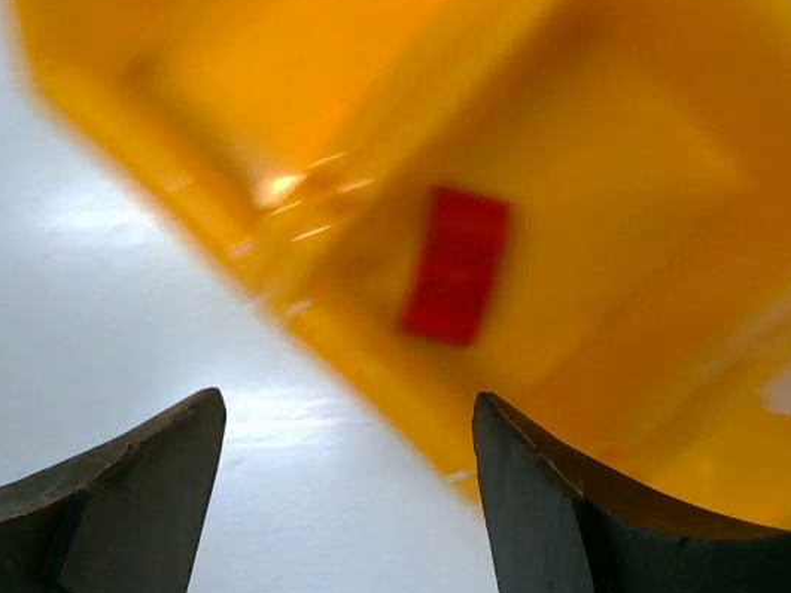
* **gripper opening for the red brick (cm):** 3
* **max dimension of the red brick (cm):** 6
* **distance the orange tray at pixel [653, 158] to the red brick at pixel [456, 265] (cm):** 9
